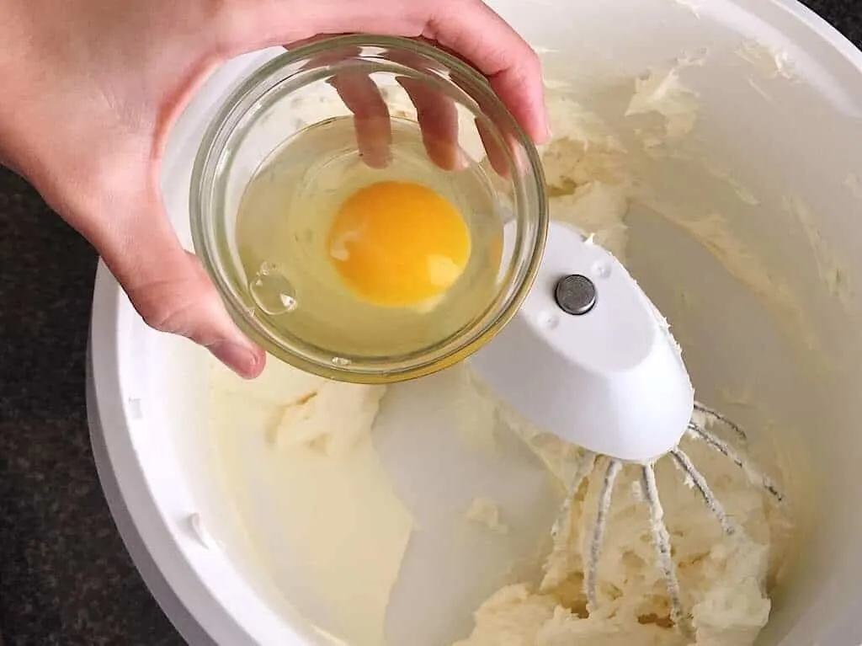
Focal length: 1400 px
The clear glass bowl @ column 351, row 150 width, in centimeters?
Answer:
10.2cm.
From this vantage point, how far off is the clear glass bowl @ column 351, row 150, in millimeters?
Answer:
439mm.
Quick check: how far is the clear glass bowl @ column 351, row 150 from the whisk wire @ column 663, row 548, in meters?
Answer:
0.166m.
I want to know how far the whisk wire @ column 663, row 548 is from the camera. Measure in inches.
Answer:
18.3in.
